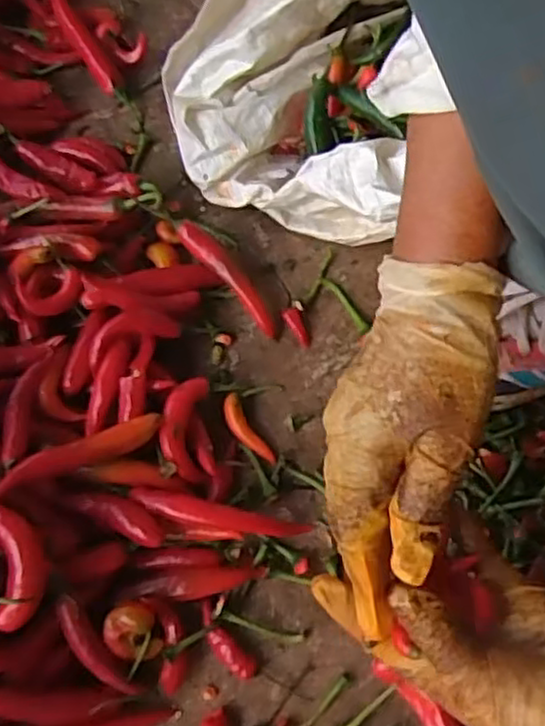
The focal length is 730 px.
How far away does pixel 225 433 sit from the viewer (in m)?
0.50

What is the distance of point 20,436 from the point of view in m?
0.46

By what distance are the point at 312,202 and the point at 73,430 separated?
222 mm

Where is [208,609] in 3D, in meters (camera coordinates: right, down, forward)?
(-0.040, 0.152, 0.465)

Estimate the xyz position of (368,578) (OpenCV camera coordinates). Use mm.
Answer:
(45, 100, 345)

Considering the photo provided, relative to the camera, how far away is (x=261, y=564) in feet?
1.55

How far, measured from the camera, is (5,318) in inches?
19.92

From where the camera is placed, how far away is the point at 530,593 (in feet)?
1.22

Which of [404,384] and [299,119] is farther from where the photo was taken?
[299,119]

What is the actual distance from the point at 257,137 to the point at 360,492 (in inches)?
12.07

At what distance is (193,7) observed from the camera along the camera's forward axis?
602 millimetres

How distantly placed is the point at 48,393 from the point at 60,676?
169 mm

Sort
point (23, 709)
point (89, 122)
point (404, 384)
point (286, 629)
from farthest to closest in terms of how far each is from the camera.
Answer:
1. point (89, 122)
2. point (286, 629)
3. point (23, 709)
4. point (404, 384)

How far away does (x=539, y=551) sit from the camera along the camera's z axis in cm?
44.2

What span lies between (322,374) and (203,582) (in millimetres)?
159

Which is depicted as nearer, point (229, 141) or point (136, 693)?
point (136, 693)

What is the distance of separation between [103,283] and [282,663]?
27.1cm

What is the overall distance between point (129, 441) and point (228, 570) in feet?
0.33

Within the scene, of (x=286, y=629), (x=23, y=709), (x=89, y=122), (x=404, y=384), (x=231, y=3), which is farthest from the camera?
(x=89, y=122)

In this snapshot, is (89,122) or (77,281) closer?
(77,281)

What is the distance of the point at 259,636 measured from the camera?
46.7 centimetres

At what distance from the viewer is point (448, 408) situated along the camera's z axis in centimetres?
31.1

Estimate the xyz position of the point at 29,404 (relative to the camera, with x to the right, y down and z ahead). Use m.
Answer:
(-0.155, 0.026, 0.472)
